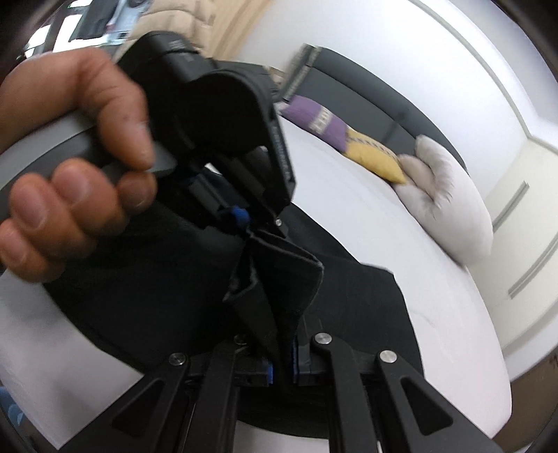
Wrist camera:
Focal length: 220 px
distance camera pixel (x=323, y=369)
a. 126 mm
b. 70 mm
b.
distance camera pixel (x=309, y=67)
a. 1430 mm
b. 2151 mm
a.
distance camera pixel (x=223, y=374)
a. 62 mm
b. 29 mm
a.
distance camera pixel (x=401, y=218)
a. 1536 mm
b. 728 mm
b.
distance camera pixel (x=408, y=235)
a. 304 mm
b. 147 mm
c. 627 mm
c.
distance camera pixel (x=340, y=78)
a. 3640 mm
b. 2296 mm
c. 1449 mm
c.
